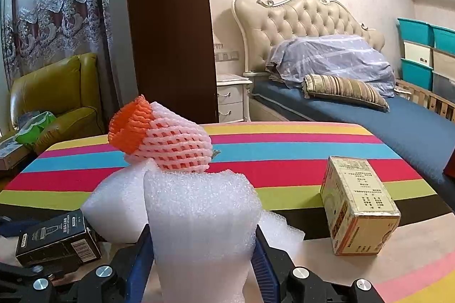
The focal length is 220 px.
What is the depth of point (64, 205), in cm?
26.8
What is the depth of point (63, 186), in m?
0.310
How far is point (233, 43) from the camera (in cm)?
165.5
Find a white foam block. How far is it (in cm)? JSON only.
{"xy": [203, 218], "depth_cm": 10.0}
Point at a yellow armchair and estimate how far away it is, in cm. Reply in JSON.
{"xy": [64, 88], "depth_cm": 123.9}
